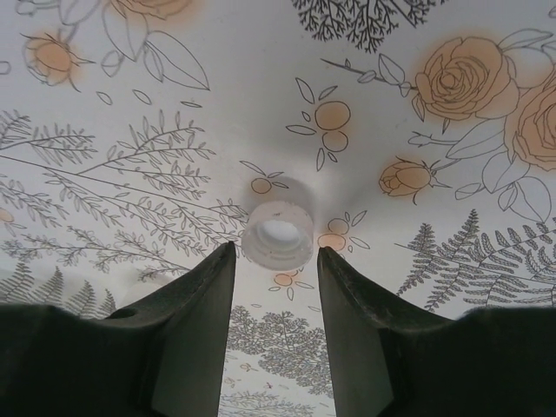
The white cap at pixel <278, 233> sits 14.6 cm from the camera.
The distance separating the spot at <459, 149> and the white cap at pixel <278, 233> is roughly 7.7 cm.
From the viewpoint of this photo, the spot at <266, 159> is 13.8 cm away.
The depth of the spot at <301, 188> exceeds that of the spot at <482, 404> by 11.0 cm.
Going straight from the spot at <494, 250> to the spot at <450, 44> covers 9.3 cm.
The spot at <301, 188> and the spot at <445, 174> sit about 5.7 cm from each other.
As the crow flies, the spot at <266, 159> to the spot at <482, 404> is 11.4 cm.
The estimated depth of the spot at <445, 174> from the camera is 13.1 cm.
